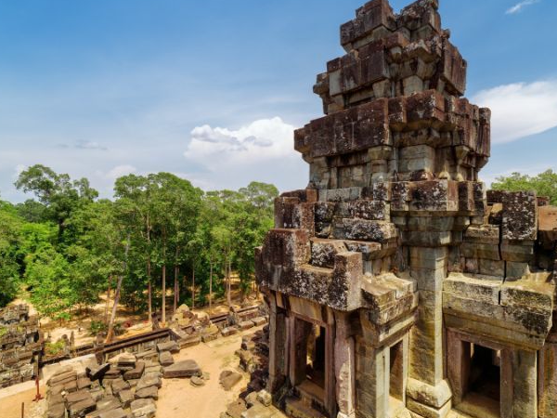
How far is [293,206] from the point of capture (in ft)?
19.3

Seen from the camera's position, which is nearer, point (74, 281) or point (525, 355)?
point (525, 355)

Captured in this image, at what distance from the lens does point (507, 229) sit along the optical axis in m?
4.64

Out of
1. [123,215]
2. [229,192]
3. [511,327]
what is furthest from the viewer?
[229,192]

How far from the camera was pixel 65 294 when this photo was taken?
62.8 ft

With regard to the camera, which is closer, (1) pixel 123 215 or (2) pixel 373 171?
(2) pixel 373 171

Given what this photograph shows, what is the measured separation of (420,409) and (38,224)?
151 ft

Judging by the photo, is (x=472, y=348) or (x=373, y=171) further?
(x=472, y=348)

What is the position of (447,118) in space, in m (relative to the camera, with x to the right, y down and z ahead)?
(3.07, -1.63, 5.26)

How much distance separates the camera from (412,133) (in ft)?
17.9

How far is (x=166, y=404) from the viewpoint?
373 inches

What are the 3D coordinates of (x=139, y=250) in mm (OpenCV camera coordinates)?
(-8703, 2615, 18696)

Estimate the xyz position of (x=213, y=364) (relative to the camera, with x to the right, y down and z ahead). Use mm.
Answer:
(-2669, 6409, 12114)

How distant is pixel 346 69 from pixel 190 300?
68.7 feet

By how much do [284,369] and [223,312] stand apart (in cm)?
1570

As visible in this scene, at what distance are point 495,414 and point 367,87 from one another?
255 inches

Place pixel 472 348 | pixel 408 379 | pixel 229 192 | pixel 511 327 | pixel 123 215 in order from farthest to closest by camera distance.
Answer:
pixel 229 192
pixel 123 215
pixel 472 348
pixel 408 379
pixel 511 327

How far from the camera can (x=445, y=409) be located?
16.8 ft

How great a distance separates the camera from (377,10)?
6.04 m

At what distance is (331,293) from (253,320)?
1347cm

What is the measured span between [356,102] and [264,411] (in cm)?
670

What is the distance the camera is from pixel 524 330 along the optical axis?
14.6ft

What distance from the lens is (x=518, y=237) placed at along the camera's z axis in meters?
4.55
